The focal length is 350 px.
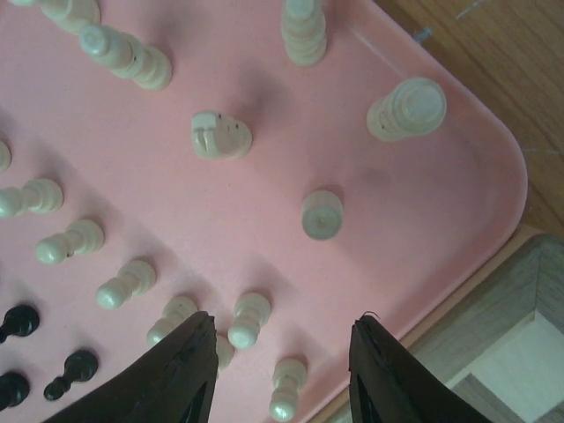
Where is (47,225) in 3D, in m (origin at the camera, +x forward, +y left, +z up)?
(0.161, 0.111, -0.007)

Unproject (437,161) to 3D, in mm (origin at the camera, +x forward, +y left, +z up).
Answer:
(137, -62, 20)

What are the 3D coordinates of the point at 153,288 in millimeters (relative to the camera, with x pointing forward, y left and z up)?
(161, 60, -36)

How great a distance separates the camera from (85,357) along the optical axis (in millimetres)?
168

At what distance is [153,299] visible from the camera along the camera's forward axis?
162mm

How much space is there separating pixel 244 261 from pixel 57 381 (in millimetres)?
102

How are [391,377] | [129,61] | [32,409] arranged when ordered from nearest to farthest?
[391,377] < [129,61] < [32,409]

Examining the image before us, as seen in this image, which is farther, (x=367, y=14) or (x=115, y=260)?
(x=115, y=260)

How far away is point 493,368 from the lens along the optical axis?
0.127m

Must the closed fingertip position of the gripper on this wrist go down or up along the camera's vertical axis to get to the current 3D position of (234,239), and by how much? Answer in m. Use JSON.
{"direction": "up", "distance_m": 0.021}

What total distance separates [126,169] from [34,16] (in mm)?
73

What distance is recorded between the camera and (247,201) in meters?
0.149

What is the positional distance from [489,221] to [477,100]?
47mm

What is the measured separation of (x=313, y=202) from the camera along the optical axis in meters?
0.141

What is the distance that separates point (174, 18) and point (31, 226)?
11.6 centimetres

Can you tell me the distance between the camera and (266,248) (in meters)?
0.152

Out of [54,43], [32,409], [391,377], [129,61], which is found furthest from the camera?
[32,409]

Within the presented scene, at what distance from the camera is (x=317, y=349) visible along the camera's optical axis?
157 mm

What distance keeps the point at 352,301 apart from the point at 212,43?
123mm

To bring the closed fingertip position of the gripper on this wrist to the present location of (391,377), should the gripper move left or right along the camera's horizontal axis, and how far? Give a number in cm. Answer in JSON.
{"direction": "right", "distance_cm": 2.0}

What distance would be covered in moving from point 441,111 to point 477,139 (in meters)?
0.051

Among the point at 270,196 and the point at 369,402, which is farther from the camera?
the point at 270,196

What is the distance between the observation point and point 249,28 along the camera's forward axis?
137 millimetres

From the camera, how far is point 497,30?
0.129m

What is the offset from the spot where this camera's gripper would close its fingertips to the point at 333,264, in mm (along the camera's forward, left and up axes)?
(54, -21, 11)

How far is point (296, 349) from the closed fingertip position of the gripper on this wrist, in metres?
0.070

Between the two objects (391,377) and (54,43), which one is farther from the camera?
(54,43)
